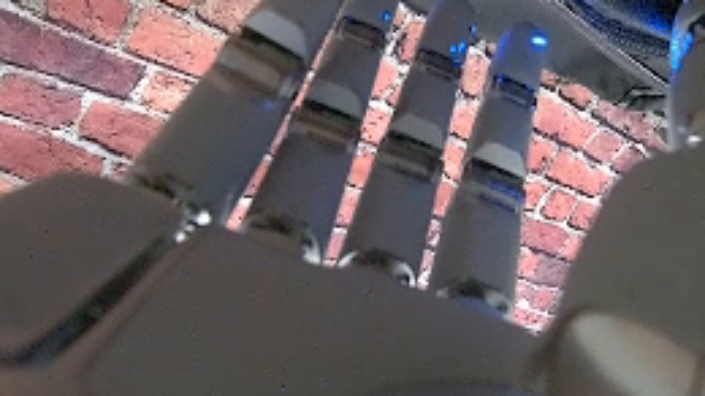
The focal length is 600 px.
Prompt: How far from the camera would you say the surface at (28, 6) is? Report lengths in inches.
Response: Around 27.1 inches.

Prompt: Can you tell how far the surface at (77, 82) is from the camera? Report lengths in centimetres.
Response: It's about 75.5 centimetres away.

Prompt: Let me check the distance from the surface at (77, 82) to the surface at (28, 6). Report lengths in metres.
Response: Approximately 0.096 metres.

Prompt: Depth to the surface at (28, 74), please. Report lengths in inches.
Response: I'd say 28.9 inches.

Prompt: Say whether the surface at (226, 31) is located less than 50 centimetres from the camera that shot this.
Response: No

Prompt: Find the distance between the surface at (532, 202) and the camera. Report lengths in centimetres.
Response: Maybe 111.7 centimetres.

